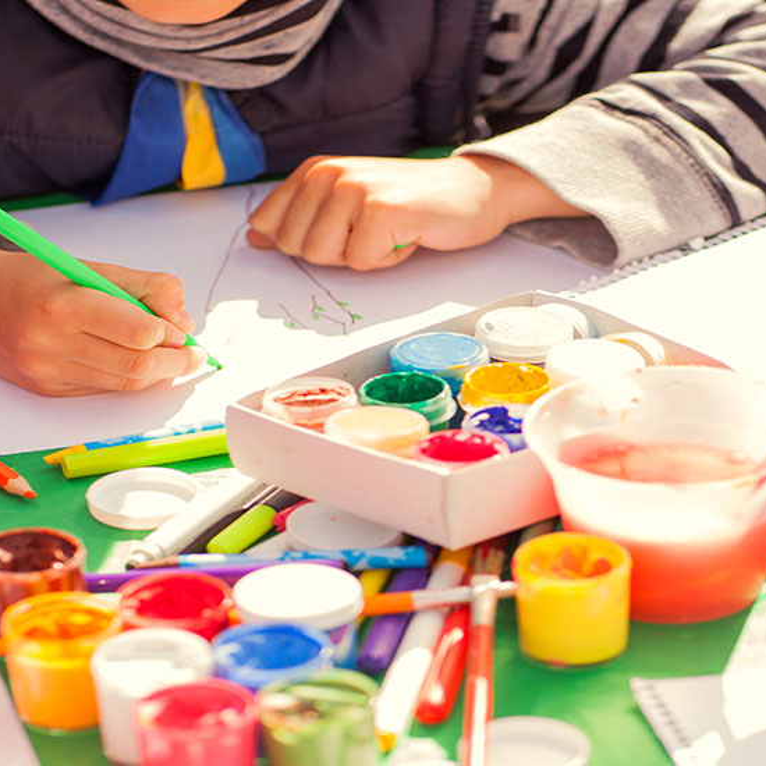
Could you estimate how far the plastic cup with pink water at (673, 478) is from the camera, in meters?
~0.686 meters
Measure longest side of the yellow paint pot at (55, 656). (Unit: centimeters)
~4.0 centimeters
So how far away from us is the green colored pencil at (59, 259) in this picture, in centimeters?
~79.5 centimeters
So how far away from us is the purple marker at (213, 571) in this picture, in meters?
~0.664 meters
